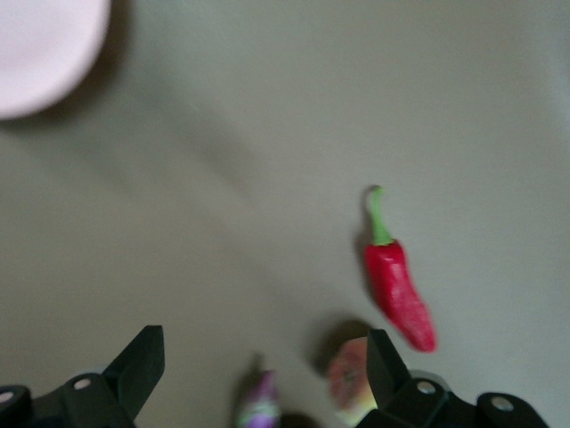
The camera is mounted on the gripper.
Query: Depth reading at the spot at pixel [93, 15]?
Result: approx. 24.2cm
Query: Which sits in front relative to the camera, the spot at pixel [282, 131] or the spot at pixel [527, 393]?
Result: the spot at pixel [282, 131]
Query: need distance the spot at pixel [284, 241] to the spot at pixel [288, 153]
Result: approx. 8.0cm
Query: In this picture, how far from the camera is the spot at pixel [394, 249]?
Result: approx. 30.8cm
